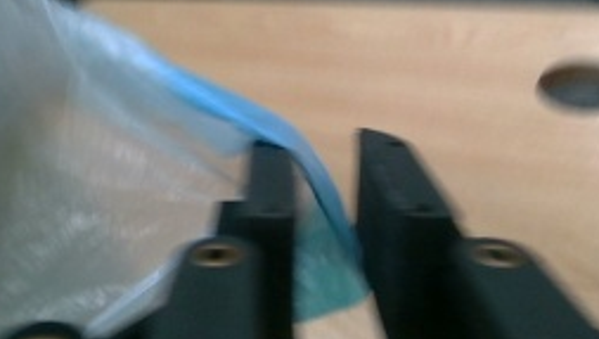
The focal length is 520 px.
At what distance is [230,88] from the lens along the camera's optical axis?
0.397 m

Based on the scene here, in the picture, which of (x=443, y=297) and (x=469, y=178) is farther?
(x=469, y=178)

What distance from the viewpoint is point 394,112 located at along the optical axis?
334mm

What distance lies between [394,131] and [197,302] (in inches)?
10.69

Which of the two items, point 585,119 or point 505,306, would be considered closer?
point 505,306

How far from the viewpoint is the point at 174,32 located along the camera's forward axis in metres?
0.488

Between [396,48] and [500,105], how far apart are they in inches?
3.82

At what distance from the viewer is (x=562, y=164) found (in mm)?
274

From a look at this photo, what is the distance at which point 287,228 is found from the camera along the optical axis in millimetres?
79

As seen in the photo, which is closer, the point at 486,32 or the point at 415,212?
the point at 415,212

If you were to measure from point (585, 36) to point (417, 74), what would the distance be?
11.0 centimetres

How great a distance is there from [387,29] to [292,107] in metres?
0.107

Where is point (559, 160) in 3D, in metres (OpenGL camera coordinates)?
(0.138, 0.005, -0.276)

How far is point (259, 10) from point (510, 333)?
454 mm

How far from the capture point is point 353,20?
42.4 centimetres

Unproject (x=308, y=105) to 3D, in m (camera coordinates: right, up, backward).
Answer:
(0.006, 0.045, -0.360)

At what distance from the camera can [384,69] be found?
36.6 cm

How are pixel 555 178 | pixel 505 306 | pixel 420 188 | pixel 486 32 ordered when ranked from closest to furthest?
1. pixel 505 306
2. pixel 420 188
3. pixel 555 178
4. pixel 486 32

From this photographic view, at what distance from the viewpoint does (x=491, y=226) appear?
0.851 ft

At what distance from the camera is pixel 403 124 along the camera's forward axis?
0.323m

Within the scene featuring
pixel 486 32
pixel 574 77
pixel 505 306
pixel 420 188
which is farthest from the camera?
pixel 486 32

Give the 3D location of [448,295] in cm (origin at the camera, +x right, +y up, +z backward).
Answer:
(2.2, -1.8, -7.7)
